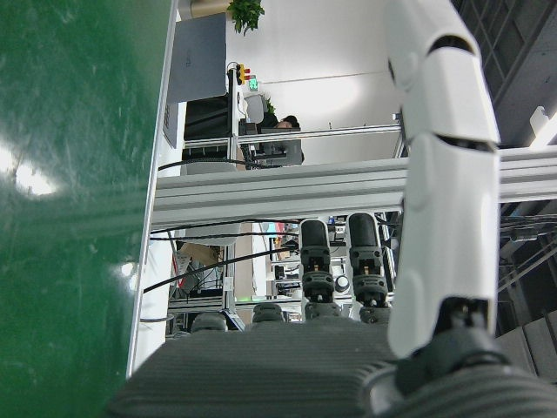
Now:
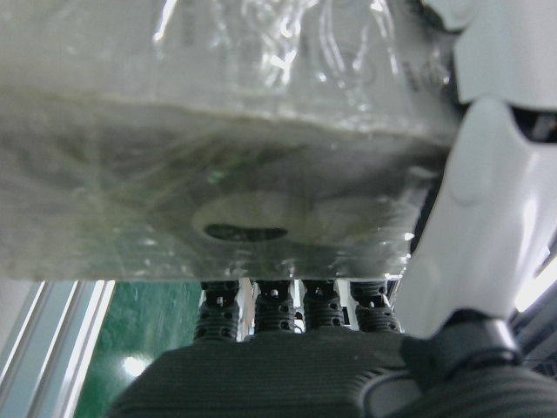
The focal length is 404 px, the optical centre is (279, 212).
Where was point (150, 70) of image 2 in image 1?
out of view
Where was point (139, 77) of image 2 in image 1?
out of view
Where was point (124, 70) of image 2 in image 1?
out of view
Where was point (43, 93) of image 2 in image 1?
out of view
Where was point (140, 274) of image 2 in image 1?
out of view
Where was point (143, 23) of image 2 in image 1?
out of view
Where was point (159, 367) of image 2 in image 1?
on the gripper
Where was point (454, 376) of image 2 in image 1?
on the gripper
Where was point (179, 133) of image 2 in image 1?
out of view
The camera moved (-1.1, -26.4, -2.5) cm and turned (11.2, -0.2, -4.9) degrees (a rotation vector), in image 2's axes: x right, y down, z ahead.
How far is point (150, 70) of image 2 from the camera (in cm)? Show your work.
In image 1: out of view, so can't triangulate
Estimated depth ≈ 10.9 cm
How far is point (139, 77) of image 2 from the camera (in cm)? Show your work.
In image 1: out of view, so can't triangulate
Estimated depth ≈ 10.7 cm
